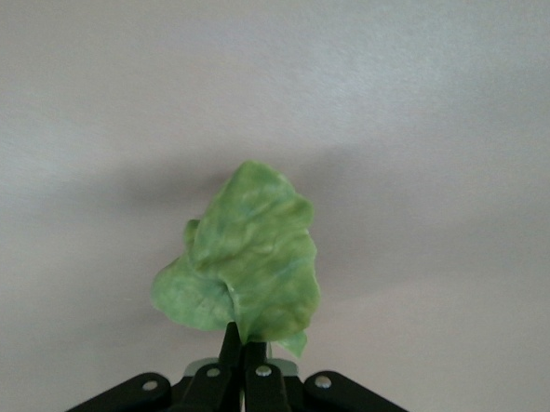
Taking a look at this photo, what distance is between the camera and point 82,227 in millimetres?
218

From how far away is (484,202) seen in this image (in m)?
0.21

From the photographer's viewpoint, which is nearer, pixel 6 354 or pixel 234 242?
pixel 234 242

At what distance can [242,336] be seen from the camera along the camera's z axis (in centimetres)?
14.1

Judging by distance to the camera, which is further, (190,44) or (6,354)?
(6,354)

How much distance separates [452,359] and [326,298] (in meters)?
0.10

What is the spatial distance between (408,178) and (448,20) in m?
0.09

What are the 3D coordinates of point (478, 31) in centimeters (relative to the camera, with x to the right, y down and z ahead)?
(10.9, -9.3, 19.3)

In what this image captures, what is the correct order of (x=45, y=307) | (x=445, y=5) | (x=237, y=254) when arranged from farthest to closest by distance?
(x=45, y=307) → (x=445, y=5) → (x=237, y=254)

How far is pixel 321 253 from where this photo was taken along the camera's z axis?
21.9cm

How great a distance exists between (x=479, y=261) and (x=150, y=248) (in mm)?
202

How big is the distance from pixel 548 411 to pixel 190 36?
328 mm

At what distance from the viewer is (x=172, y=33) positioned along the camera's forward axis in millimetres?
195

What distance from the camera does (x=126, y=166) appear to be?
21.0 cm

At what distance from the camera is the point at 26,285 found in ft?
0.74

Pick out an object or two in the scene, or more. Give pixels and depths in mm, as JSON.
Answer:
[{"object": "leaf", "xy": [246, 259], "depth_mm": 142}]

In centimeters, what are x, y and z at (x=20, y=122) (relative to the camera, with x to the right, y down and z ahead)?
(-14.7, -4.9, 20.6)

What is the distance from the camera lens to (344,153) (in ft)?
0.68
